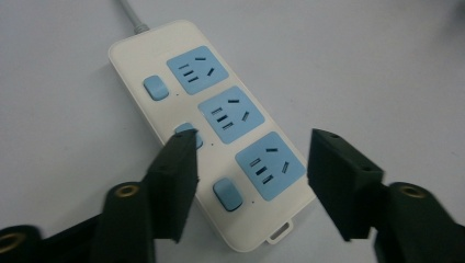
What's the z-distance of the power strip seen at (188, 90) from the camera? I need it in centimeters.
16.4

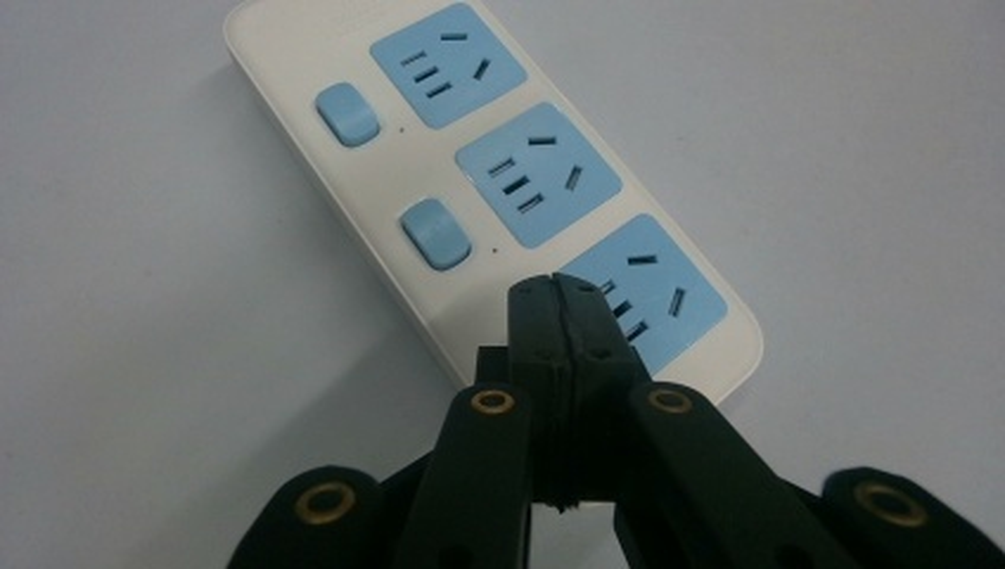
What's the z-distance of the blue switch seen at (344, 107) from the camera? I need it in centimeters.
13.8

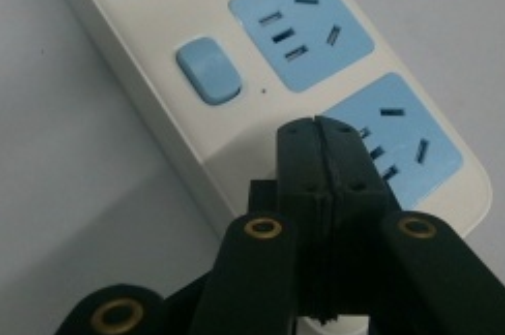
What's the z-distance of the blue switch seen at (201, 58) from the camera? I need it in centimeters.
12.0

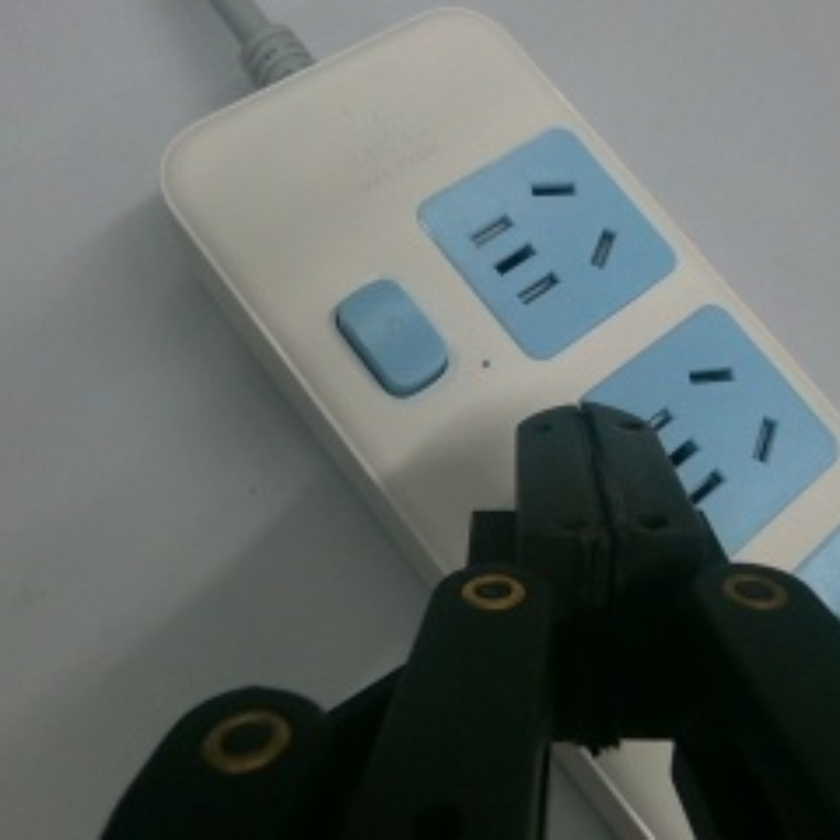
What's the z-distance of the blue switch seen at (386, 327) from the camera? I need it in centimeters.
12.0

